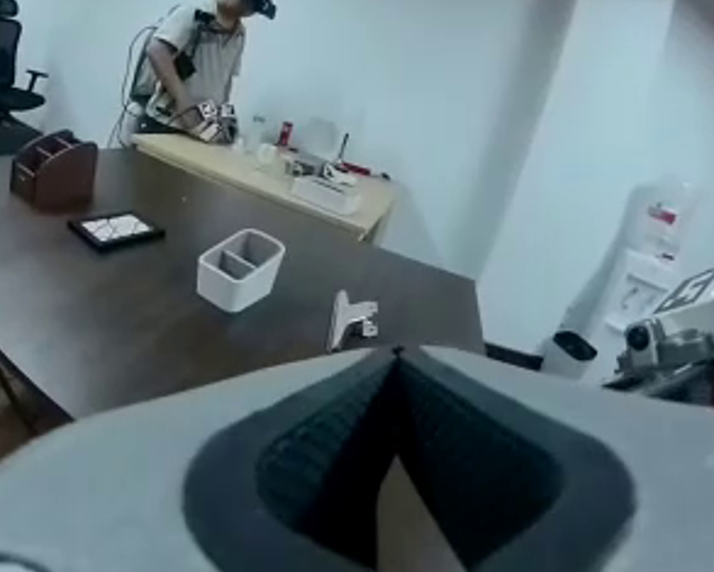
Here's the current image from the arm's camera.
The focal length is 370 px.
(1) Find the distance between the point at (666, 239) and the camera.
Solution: Roughly 1.62 m.
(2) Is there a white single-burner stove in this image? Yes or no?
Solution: No.
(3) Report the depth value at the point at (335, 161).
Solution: Roughly 1.86 m.
